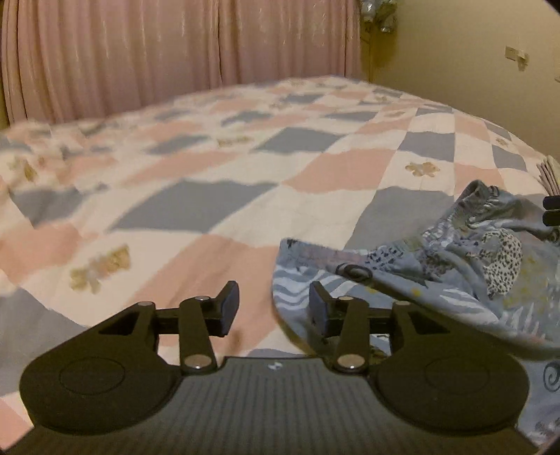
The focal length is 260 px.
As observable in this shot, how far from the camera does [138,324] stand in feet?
0.24

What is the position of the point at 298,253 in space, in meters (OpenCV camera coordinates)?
(0.020, 0.027, 0.218)

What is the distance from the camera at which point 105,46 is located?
3.391ft

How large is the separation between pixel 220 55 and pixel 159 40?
0.43 metres

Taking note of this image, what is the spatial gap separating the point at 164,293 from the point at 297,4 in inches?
83.39

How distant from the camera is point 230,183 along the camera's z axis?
1.115 feet

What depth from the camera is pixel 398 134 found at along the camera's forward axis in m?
0.49

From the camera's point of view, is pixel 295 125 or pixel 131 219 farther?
pixel 295 125

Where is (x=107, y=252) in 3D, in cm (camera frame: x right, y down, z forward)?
(-18.1, 3.3, 23.5)

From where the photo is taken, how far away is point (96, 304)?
0.18 metres

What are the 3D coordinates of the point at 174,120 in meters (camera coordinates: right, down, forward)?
(-0.291, -0.296, 0.665)

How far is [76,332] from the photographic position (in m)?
0.16

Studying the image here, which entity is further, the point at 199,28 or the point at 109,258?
the point at 199,28

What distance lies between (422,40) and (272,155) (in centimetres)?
224.9

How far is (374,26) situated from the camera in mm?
1684

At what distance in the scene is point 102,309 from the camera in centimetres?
18.1

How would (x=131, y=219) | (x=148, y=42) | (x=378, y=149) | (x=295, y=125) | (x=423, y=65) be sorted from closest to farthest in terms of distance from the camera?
(x=131, y=219), (x=378, y=149), (x=295, y=125), (x=148, y=42), (x=423, y=65)

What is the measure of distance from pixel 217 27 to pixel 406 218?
1.72 metres

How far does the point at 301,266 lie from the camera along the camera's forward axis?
0.678 ft

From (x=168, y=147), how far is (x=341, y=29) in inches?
81.94

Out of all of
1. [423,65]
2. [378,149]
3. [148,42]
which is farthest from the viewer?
[423,65]

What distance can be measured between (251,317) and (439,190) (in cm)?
31.7

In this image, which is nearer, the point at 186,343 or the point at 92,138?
the point at 186,343
